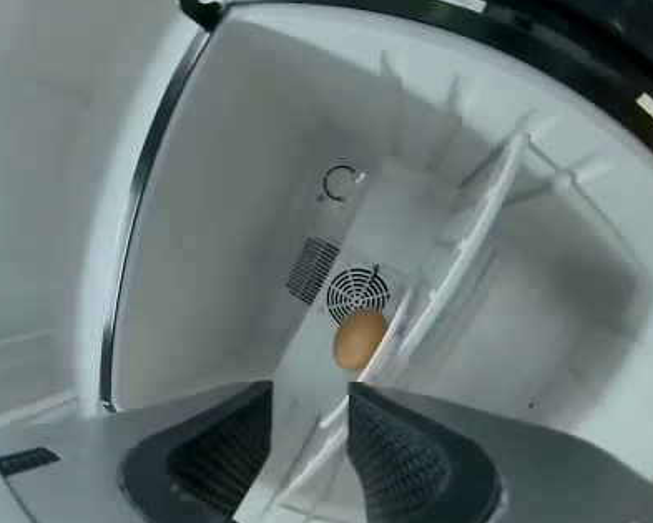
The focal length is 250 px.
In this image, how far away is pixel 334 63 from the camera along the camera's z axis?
0.451ft

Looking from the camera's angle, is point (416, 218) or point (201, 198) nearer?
point (201, 198)

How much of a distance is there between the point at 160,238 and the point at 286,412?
0.878 feet

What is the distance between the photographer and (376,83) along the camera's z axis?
0.467 ft

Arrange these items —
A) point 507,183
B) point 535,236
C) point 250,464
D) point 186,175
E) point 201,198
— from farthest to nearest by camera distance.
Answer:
1. point 535,236
2. point 201,198
3. point 186,175
4. point 507,183
5. point 250,464

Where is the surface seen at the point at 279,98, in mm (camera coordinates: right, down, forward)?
(-39, -144, 197)

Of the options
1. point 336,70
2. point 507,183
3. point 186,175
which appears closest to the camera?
point 507,183

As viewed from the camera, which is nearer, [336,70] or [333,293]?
[336,70]

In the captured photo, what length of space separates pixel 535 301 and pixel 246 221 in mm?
346

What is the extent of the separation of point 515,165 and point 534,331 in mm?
243

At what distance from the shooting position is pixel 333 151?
311mm

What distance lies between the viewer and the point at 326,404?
34.0 cm

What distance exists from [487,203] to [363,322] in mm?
129

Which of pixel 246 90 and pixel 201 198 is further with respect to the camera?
pixel 201 198

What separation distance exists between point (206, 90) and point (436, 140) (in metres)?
0.174

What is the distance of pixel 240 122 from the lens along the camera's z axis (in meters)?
0.180

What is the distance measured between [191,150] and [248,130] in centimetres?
5.5

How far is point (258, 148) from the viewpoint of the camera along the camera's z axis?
0.700 ft

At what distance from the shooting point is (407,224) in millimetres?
298

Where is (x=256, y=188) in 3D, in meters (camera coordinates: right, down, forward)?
(-0.070, -0.074, 0.241)

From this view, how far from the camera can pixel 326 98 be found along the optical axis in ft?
0.642

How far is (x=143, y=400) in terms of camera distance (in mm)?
215

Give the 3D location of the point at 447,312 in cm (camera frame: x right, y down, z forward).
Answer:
(14.8, 6.2, 29.2)
